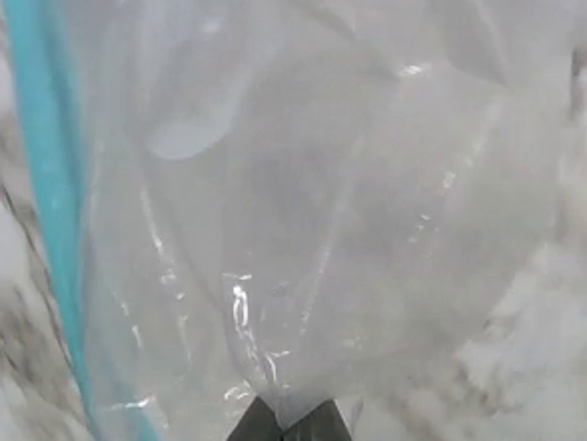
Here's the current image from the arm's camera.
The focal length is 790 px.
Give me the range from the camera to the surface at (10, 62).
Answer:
About 325 mm from the camera.
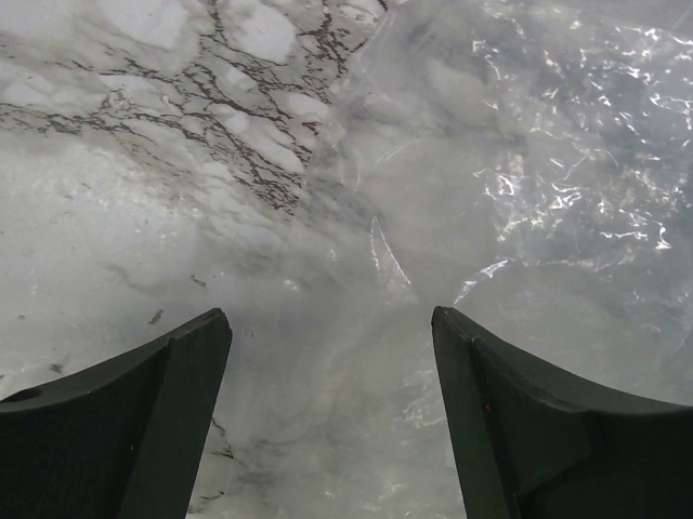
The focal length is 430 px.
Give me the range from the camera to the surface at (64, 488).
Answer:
About 65 mm from the camera.
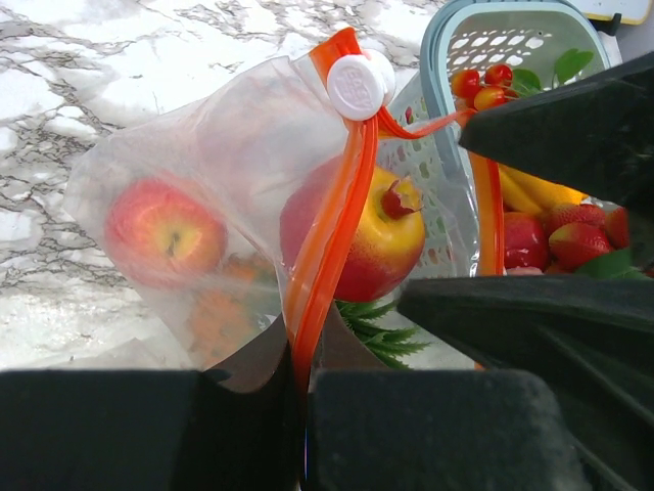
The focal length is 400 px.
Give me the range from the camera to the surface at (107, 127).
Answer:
About 333 mm from the camera.
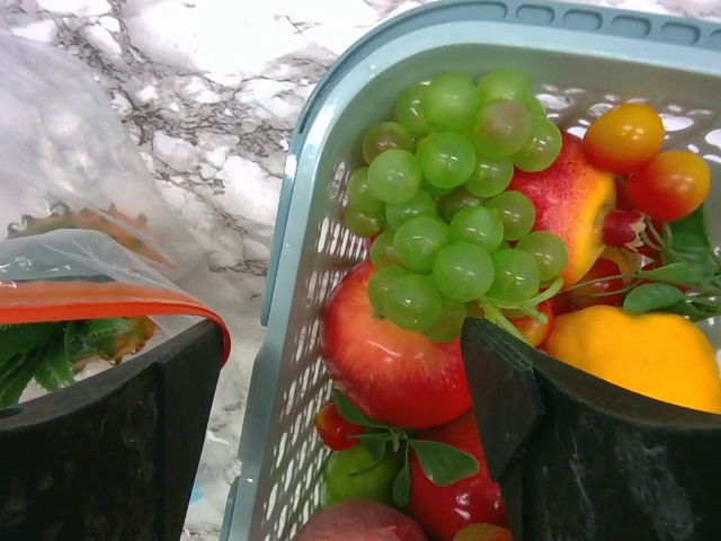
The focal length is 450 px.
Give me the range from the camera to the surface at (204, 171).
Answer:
About 326 mm from the camera.
